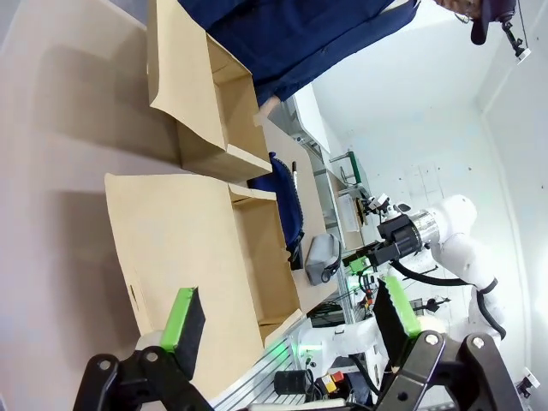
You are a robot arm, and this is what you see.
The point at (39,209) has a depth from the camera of 9.8 in.
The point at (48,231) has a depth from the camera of 10.0 in.
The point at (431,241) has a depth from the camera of 25.1 in.
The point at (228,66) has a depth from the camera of 23.3 in.
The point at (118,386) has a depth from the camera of 3.3 in.
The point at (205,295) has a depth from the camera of 13.0 in.
